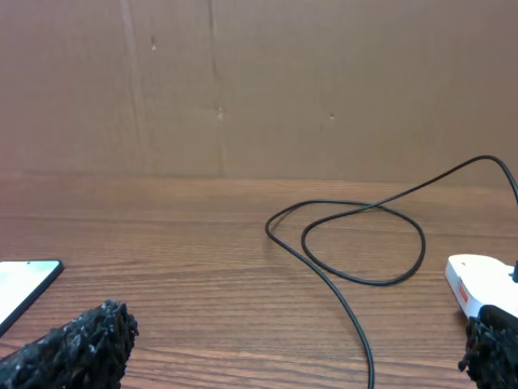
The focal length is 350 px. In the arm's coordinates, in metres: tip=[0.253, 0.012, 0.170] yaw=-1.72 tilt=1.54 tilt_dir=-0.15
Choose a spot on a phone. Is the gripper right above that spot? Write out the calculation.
Phone: at (2, 292)
Going straight down, the gripper lands: below the image
Offset right in the image ≈ -0.305 m
Offset up in the image ≈ 0.200 m
Image right, in the arm's axes = (cos(yaw), sin(yaw)) = (cos(-1.72), sin(-1.72)) = (-0.149, -0.989)
Image up, in the arm's axes = (-sin(yaw), cos(yaw)) = (0.989, -0.149)
Move = offset right × image right + offset up × image up = -0.305 × (-0.149, -0.989) + 0.200 × (0.989, -0.149) = (0.243, 0.272) m
Goal = tip + move = (0.253, 0.012) + (0.243, 0.272) = (0.496, 0.284) m
Length of the move = √(0.243² + 0.272²) = 0.365 m
Lined up (within 0.02 m)? 0.365 ≥ 0.02, so no
